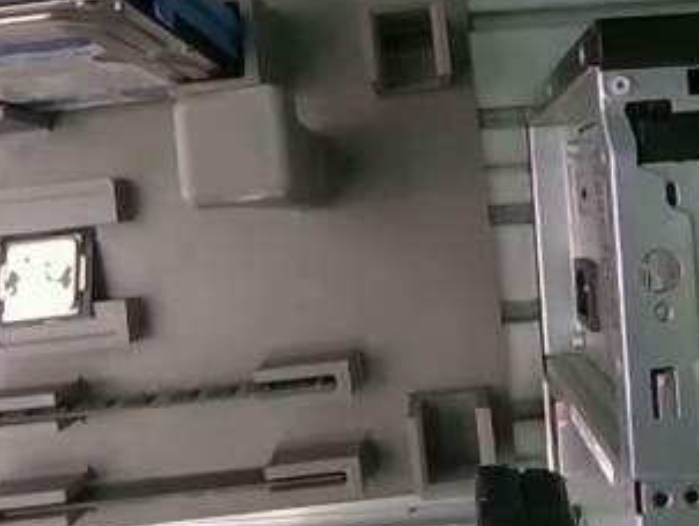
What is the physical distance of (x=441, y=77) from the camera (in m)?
0.33

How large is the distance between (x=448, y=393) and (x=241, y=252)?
0.325 feet

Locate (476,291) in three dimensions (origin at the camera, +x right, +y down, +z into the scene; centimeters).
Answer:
(5.1, 1.1, 36.5)

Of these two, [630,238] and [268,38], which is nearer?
[630,238]

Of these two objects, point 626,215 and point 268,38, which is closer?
point 626,215

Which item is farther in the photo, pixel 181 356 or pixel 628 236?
pixel 181 356

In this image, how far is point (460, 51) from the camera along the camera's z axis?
1.179 feet

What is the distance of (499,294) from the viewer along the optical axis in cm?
36.4

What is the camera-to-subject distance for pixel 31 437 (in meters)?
0.39

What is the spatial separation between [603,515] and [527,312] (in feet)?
0.44

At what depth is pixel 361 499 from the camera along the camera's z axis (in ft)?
1.17

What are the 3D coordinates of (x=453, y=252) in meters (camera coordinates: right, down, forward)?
(0.042, -0.004, 0.365)

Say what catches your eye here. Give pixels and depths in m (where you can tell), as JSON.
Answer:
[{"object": "open computer case", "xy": [607, 291]}, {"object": "grey fixture plate", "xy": [229, 314], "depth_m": 0.374}]

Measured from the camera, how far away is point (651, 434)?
7.75 inches

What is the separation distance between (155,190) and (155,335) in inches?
2.27

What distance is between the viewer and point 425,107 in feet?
1.19

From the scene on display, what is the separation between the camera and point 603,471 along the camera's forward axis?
235mm

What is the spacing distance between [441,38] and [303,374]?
13.5cm
